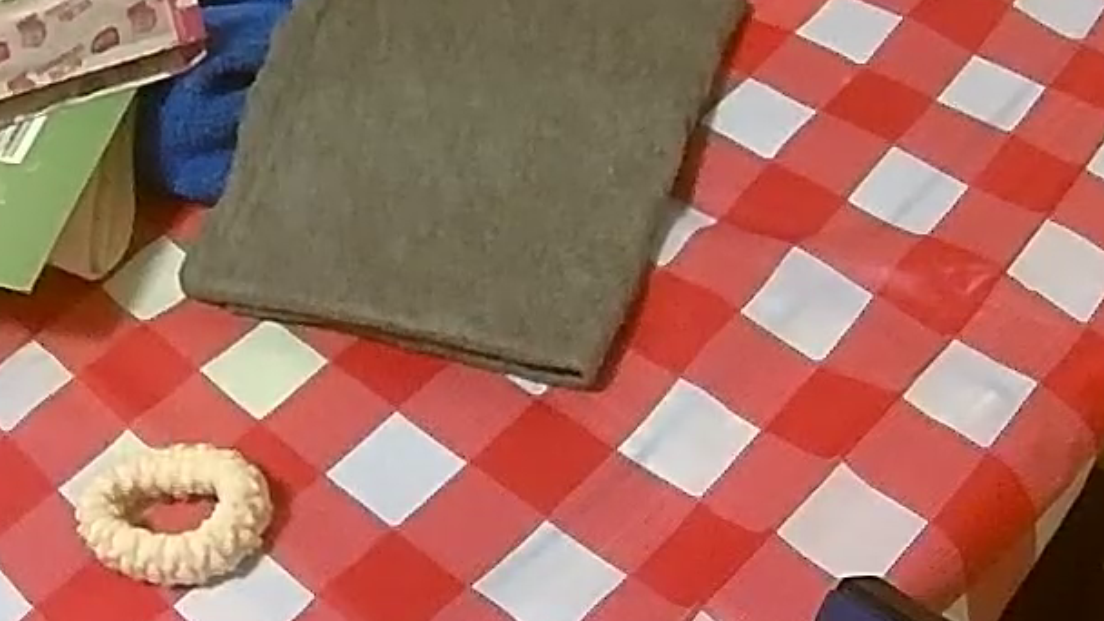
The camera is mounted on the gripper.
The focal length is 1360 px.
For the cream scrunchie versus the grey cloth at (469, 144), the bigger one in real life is the grey cloth.
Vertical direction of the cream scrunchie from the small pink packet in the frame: down
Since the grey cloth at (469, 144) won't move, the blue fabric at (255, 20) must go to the right in the image to meet it.
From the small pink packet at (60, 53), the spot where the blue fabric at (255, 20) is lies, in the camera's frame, 6 centimetres to the right, 2 centimetres up and 4 centimetres forward.
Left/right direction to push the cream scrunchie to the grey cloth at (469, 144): right.
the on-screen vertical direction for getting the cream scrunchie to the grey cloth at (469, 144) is up
